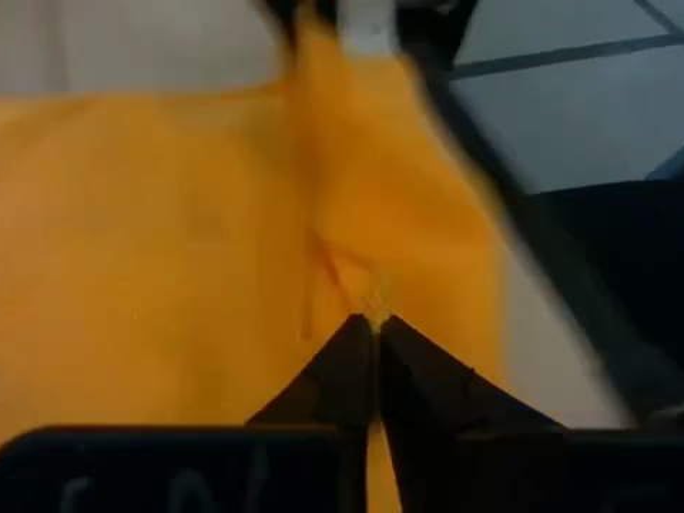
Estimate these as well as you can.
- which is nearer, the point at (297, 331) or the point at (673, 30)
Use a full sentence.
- Depth-wise, of the point at (297, 331) and the point at (673, 30), the nearer is the point at (297, 331).
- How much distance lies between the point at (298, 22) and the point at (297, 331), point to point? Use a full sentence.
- The point at (298, 22) and the point at (297, 331) sit about 10.1 cm from each other.
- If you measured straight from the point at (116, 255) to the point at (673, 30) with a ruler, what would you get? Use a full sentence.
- A straight line from the point at (116, 255) to the point at (673, 30) would be 228.4 cm long.
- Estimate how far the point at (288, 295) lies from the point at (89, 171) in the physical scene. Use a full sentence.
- Taking depth into account, the point at (89, 171) and the point at (288, 295) are 9.1 cm apart.
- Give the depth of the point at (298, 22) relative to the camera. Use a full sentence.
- Judging by eye, the point at (298, 22) is 15.2 cm from the camera.
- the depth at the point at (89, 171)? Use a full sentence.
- The z-distance from the camera to the point at (89, 171) is 17.2 cm.
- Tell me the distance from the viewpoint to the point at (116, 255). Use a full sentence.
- Along the camera's viewing axis, the point at (116, 255) is 15.4 cm out.
